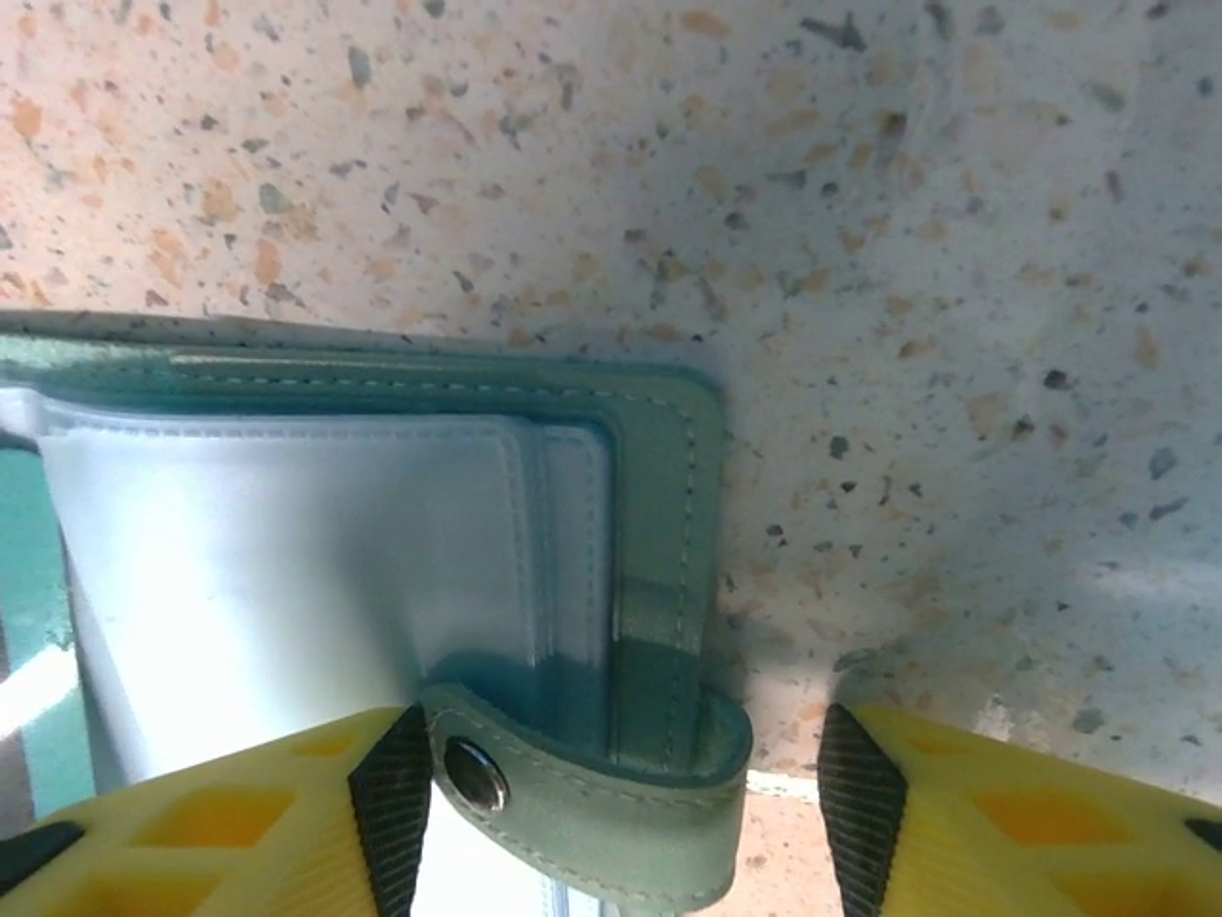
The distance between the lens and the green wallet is 80 millimetres.
